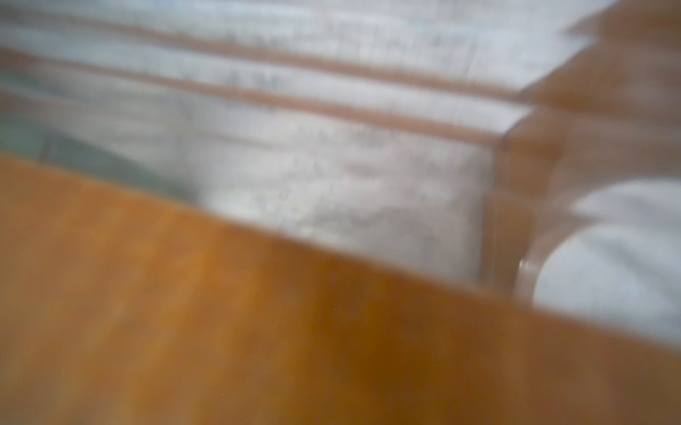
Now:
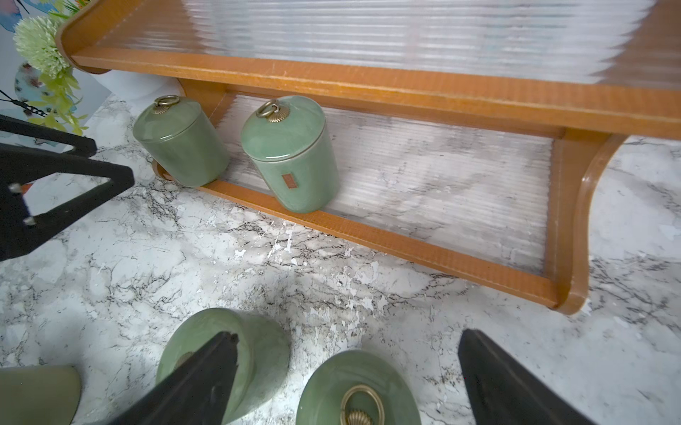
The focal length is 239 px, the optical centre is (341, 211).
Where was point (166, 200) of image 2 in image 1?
out of view
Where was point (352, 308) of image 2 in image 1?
out of view
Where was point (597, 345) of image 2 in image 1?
out of view
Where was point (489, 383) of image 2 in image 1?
on the gripper
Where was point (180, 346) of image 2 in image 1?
out of view
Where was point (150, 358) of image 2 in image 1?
out of view
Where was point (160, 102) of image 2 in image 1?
out of view
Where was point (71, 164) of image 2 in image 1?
moved
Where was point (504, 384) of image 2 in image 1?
on the gripper
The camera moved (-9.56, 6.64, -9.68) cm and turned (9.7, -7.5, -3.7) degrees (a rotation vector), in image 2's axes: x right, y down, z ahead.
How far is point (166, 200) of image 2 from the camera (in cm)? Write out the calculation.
In image 1: out of view, so can't triangulate
Depth by eye ≈ 34.9 cm
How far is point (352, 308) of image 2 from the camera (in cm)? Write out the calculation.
In image 1: out of view, so can't triangulate
Depth by eye ≈ 23.9 cm
